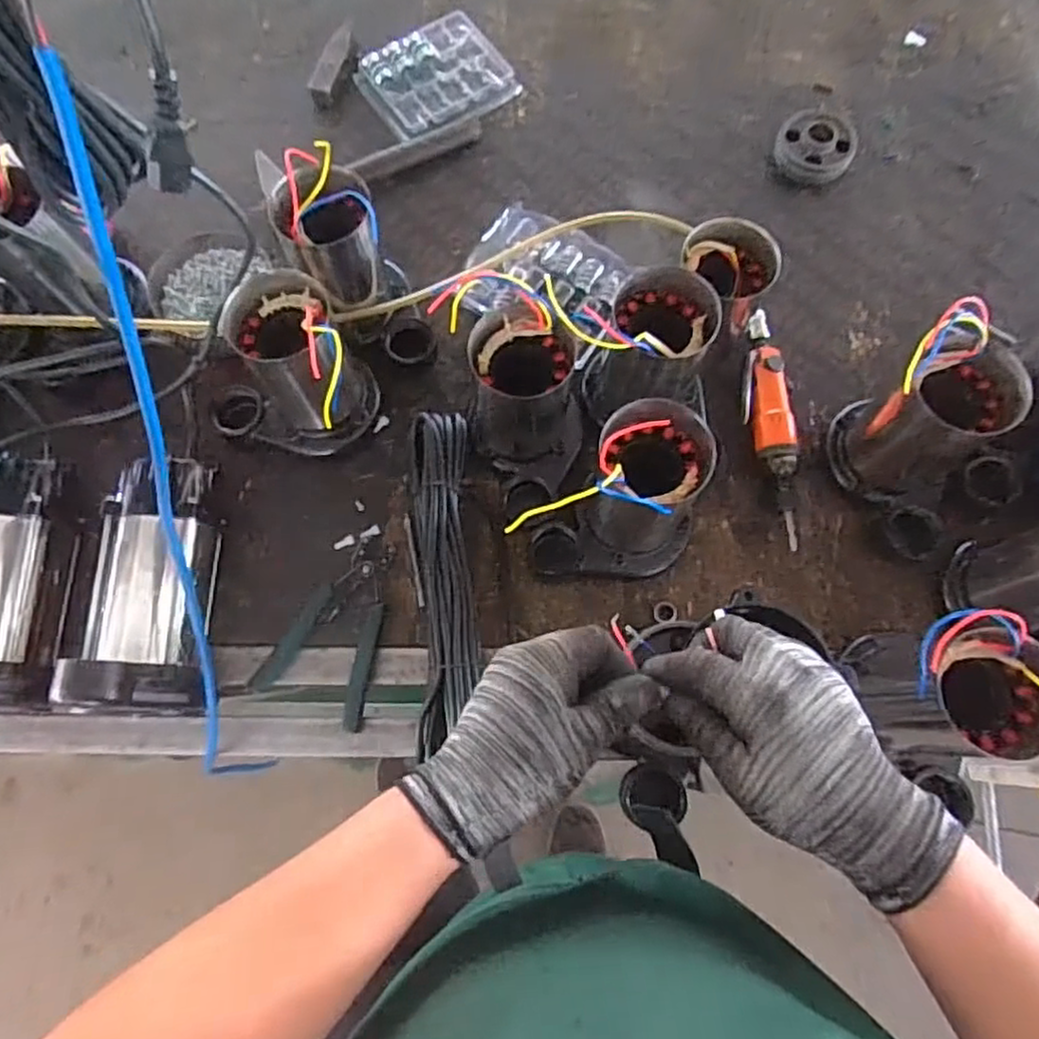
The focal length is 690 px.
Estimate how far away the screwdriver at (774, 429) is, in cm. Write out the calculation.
Edges: (748, 316), (796, 552)
True size across the line of sight: about 25.5 cm
Size in the image = sqrt((796 - 748)^2 + (552 - 316)^2) = 241 px
Distance from the camera = focal length * true size / size in the image = 690 * 25.5 / 241 = 73.0 cm
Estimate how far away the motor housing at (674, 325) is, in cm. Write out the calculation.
Edges: (641, 271), (606, 420)
True size across the line of sight: about 14.8 cm
Size in the image = sqrt((641 - 606)^2 + (420 - 271)^2) = 153 px
Distance from the camera = focal length * true size / size in the image = 690 * 14.8 / 153 = 66.7 cm
